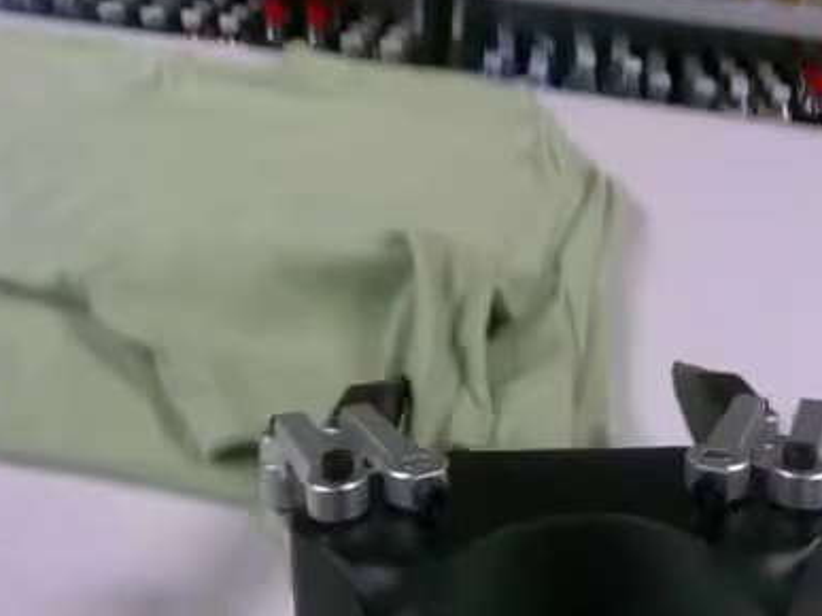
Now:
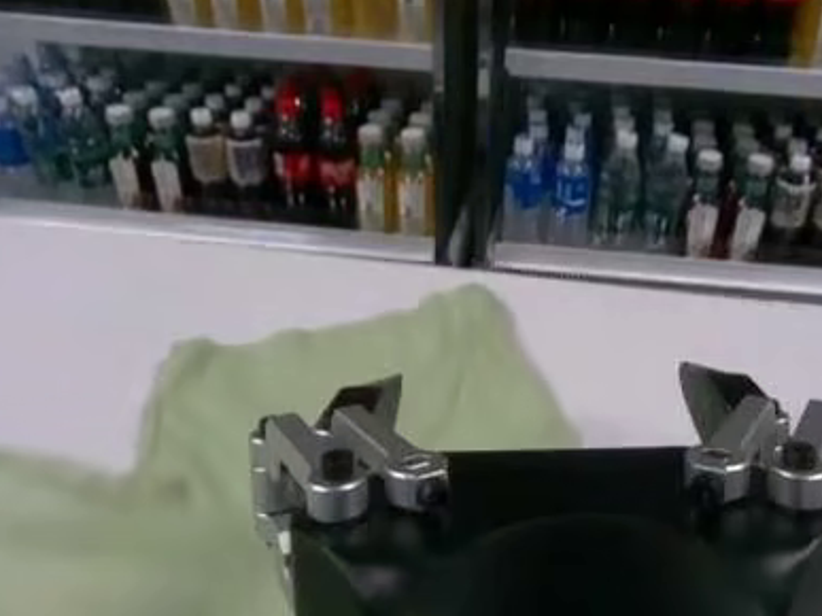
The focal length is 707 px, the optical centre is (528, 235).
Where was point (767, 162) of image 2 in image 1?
[711, 87]
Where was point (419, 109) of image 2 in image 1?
[397, 23]
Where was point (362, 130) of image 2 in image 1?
[343, 39]
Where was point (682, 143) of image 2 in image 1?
[637, 66]
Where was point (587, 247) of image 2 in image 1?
hidden
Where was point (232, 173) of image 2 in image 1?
hidden
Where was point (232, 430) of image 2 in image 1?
[279, 143]
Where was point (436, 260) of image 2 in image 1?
hidden
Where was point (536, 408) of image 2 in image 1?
[503, 149]
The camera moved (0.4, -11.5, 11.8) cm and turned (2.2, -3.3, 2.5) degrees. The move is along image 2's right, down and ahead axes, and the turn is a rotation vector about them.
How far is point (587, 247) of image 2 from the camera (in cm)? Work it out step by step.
In image 1: hidden, so can't triangulate
Estimated depth: about 120.0 cm
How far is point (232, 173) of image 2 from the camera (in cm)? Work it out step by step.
In image 1: hidden, so can't triangulate
Estimated depth: about 118.8 cm
